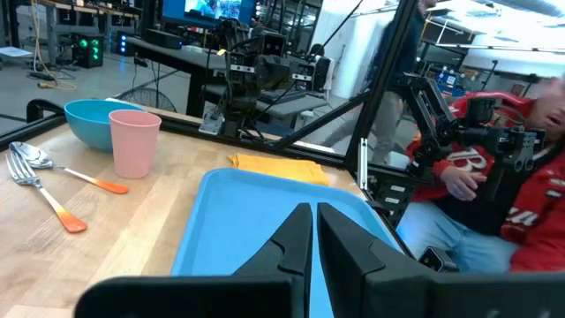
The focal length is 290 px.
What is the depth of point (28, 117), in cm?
62.8
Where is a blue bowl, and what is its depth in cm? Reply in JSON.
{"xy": [86, 111], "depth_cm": 59.7}
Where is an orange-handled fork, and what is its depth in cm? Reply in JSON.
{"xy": [22, 173], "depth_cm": 43.9}
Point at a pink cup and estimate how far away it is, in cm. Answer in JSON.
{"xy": [136, 137], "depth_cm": 47.6}
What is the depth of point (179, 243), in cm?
40.0
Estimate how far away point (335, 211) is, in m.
0.096
